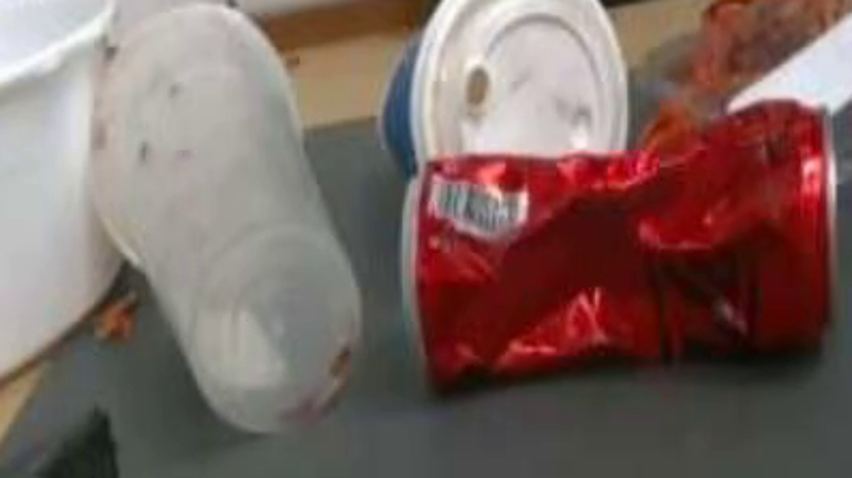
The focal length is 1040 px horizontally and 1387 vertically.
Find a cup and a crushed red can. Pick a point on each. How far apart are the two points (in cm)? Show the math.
Cup: pixel (208, 200), depth ≈ 34.7 cm
Crushed red can: pixel (679, 247), depth ≈ 32.2 cm
Difference in the image plane ≈ 15.2 cm
Depth difference = 34.7 − 32.2 = 2.5 cm
Total distance = √(difference in the image plane² + depth difference²) = √(15.2² + 2.5²) = 15.4 cm
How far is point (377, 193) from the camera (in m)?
0.519
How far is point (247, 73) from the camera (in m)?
0.410
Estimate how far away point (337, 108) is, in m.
0.655
